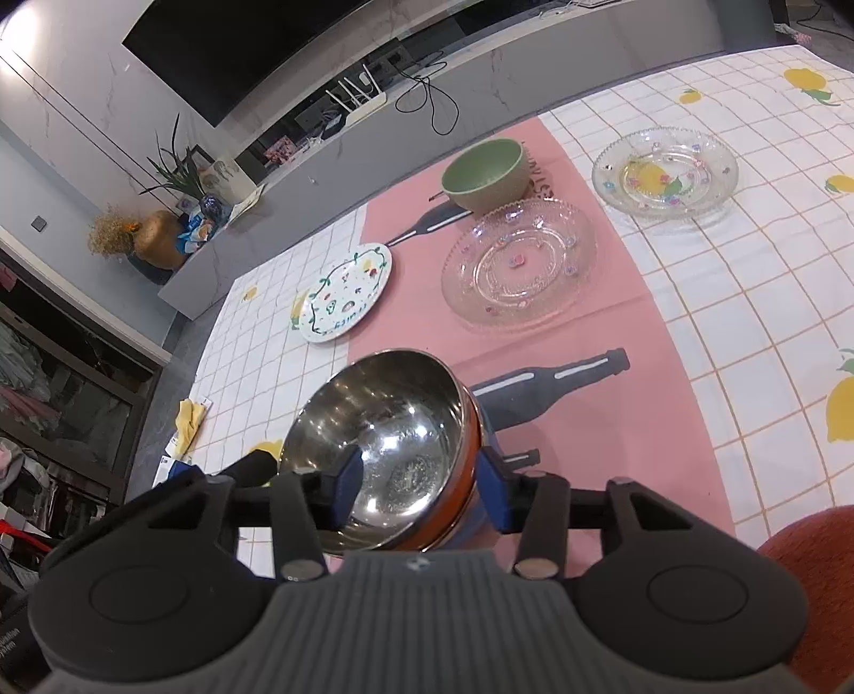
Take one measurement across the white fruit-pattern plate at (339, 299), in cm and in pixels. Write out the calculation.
True span ≈ 14.5 cm
Edges: (303, 335), (389, 249)
Span in pixels = √((389 - 303)² + (335 - 249)²) = 122 px
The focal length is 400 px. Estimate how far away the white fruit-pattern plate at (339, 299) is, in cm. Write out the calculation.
Depth = focal length × true span / span in pixels = 400 × 14.5 / 122 = 47.5 cm
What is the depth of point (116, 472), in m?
1.734
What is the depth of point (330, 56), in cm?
125.9
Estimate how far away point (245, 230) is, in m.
1.683
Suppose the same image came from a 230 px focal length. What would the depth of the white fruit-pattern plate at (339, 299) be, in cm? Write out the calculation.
Depth = focal length × true span / span in pixels = 230 × 14.5 / 122 = 27.3 cm
